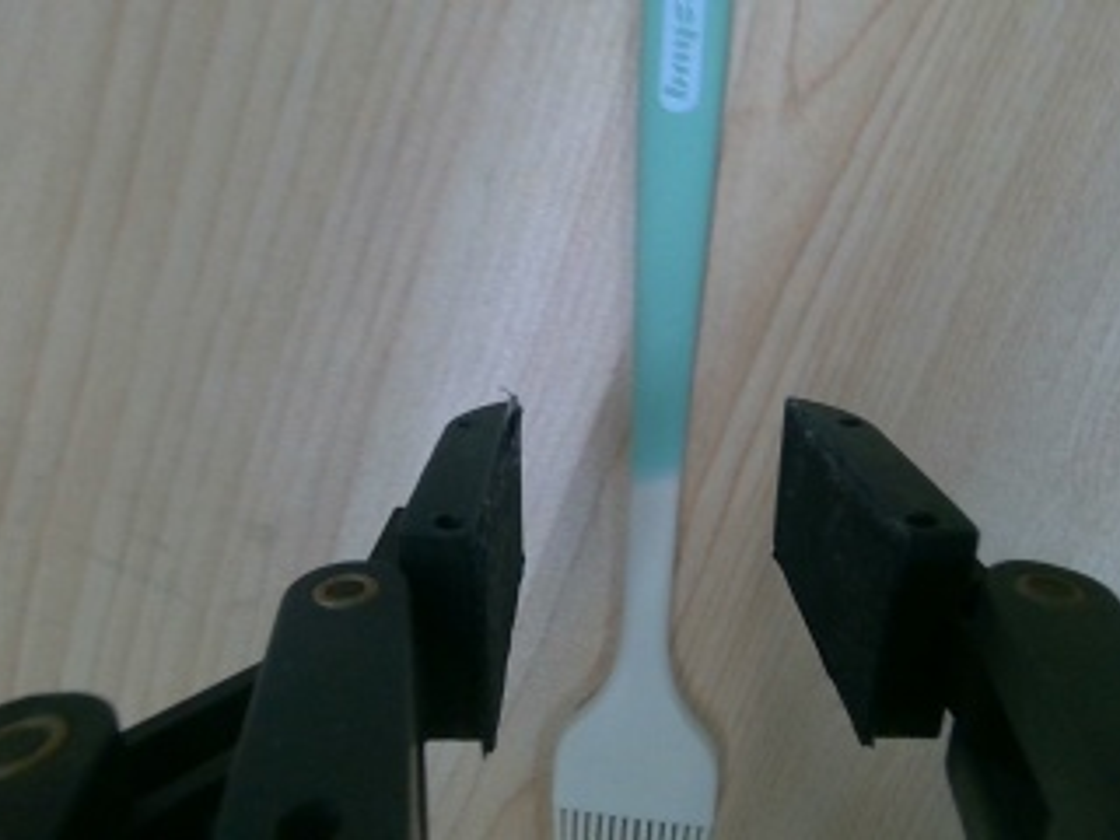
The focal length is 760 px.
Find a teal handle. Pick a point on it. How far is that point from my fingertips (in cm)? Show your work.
Where the fingertips would meet: at (639, 470), depth ≈ 11.4 cm
Teal handle: at (663, 204), depth ≈ 13.7 cm
Forward = object depth - fingertip depth = 13.7 - 11.4 = 2.3 cm
Right of the fingertips ≈ 0.6 cm
Down from the fingertips ≈ -4.6 cm
Distance = √(forward² + right² + down²) = √(2.3² + 0.6² + (-4.6)²) = 5.2 cm
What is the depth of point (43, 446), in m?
0.162
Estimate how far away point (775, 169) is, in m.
0.136
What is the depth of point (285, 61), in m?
0.146
